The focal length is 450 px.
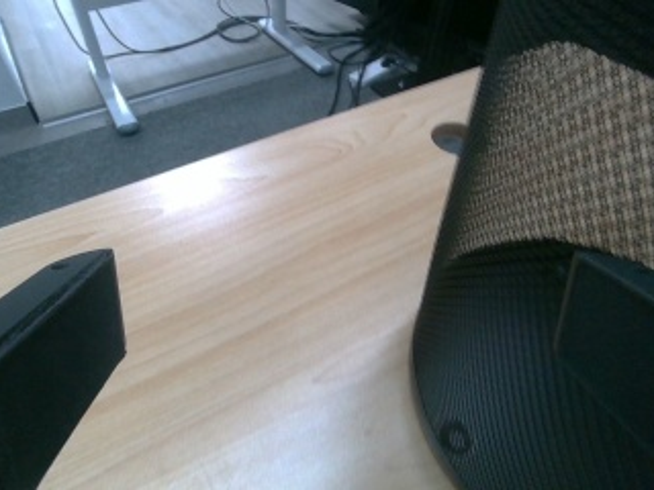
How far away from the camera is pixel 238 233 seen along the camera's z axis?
31.4 cm

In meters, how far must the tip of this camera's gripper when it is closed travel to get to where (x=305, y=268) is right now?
0.184

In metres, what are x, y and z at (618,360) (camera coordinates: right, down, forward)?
(0.048, 0.019, 0.077)

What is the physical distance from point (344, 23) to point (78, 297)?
2.205 metres

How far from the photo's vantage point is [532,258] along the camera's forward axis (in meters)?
0.150

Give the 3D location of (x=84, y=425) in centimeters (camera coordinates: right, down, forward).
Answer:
(-12.6, 9.4, 22.1)

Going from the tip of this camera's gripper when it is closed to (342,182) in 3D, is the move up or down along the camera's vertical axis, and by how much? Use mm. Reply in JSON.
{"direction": "up", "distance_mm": 57}

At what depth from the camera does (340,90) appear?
1614 millimetres

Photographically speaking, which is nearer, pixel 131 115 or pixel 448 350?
pixel 448 350

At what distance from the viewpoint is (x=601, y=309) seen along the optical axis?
79 mm

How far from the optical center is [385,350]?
0.260m

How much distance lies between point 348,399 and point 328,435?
0.022 meters

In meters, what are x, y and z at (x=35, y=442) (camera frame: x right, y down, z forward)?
(-0.042, 0.028, 0.060)

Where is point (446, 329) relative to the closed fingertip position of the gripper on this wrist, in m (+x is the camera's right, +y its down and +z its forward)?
(0.052, 0.031, 0.091)

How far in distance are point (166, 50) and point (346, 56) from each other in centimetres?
74.0

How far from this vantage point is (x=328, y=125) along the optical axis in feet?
1.334

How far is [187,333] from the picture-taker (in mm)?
260

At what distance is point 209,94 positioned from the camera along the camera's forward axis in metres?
1.577

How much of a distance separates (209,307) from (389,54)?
167.4 cm

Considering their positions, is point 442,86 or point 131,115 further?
point 131,115

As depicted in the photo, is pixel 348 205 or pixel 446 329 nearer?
pixel 446 329

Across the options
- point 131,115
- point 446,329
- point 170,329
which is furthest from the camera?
point 131,115

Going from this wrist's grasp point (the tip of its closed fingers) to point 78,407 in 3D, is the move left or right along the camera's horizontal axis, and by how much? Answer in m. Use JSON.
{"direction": "left", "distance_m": 0.043}

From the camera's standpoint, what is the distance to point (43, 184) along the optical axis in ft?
4.028

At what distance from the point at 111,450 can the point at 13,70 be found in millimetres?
1549

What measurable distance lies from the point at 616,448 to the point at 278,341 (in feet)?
0.563

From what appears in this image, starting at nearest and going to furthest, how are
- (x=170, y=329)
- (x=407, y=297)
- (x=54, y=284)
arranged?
1. (x=54, y=284)
2. (x=170, y=329)
3. (x=407, y=297)
